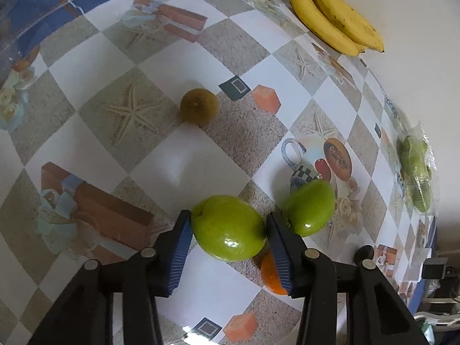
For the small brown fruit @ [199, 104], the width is 2.7 centimetres.
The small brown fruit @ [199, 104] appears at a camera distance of 12.9 centimetres.
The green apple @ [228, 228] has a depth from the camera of 10.2 centimetres.
